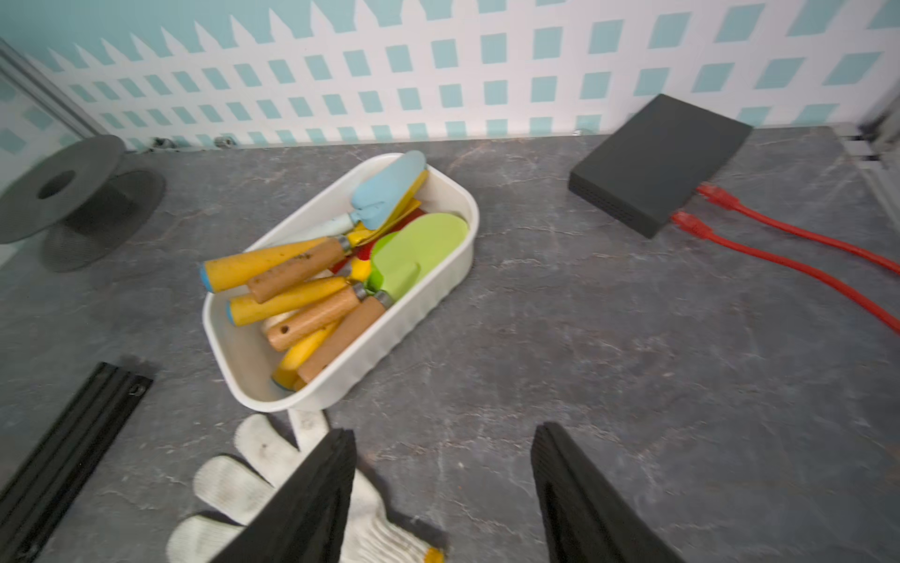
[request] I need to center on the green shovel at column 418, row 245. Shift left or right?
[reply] Left, judging by the image.
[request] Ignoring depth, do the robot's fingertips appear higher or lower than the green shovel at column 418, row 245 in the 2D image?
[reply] The robot's fingertips are lower in the 2D image.
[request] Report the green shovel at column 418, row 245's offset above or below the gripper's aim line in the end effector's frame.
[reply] It's 2.1 centimeters down.
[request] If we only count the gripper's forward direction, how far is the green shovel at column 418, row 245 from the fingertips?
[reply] 20.7 centimeters from the fingertips.
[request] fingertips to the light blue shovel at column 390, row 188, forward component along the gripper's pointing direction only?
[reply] Around 26.3 centimeters forward.
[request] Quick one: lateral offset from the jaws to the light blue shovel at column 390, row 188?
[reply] Close to 5.7 centimeters to the left.
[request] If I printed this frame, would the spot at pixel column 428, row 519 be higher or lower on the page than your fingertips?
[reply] In the frame, the spot at pixel column 428, row 519 appears lower than the fingertips.
